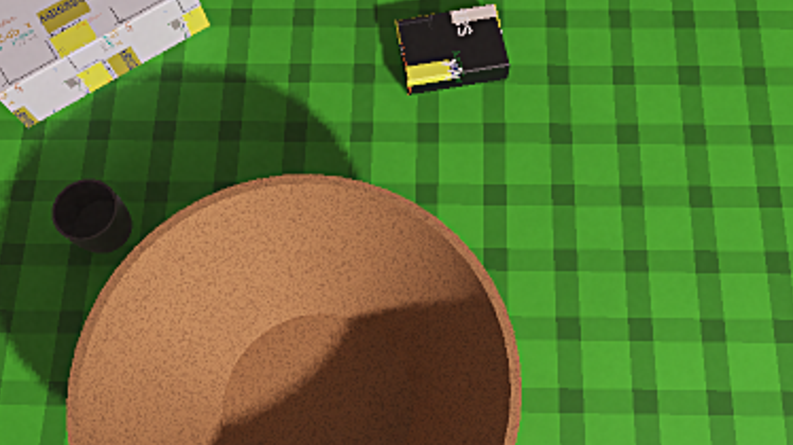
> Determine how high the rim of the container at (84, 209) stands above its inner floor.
0.023 meters
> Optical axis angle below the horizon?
70°
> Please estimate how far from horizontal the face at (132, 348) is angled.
61°
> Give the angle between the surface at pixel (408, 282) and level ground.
58°
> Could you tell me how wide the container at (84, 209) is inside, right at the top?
0.032 meters
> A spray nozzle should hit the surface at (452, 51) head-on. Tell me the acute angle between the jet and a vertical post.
0°
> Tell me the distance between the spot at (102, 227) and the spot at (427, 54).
0.204 meters
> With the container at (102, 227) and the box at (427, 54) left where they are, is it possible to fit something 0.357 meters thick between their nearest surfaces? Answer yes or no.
no
